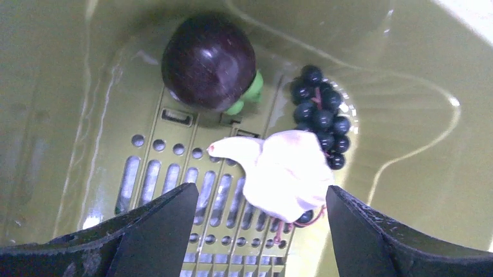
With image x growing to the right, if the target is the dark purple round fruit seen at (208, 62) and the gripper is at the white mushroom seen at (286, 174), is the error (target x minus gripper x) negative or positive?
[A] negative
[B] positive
[A] negative
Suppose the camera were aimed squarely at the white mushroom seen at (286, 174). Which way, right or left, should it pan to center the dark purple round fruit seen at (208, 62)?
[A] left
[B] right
[A] left
